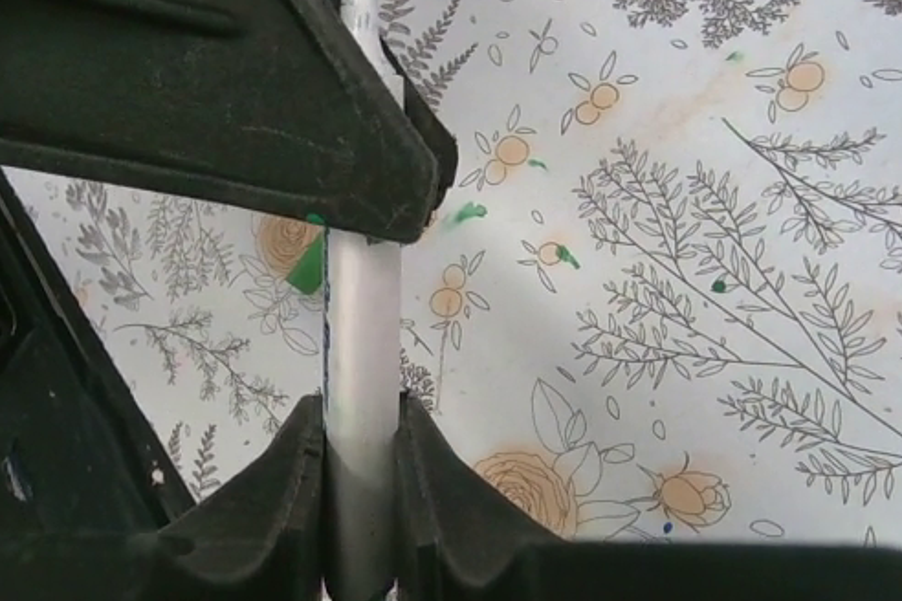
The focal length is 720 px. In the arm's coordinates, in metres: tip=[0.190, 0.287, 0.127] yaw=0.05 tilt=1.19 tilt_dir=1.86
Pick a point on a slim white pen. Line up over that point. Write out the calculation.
Slim white pen: at (363, 268)
Where the gripper would land: (535, 449)
Offset right in the picture ≈ 0.020 m (measured parallel to the ground, though from here the point appears left of the landing spot)
Offset up in the picture ≈ 0.018 m
Picture right, in the arm's axes = (cos(yaw), sin(yaw)) = (cos(0.05), sin(0.05)) = (0.999, 0.050)
Picture up, in the arm's axes = (-sin(yaw), cos(yaw)) = (-0.050, 0.999)
Move = offset right · picture right + offset up · picture up = 0.020 · (0.999, 0.050) + 0.018 · (-0.050, 0.999) = (0.019, 0.019) m
Target = tip + move = (0.190, 0.287) + (0.019, 0.019) = (0.209, 0.306) m
Distance to move = √(0.019² + 0.019²) = 0.027 m
Already lined up (within 0.02 m)? 0.027 ≥ 0.02, so no
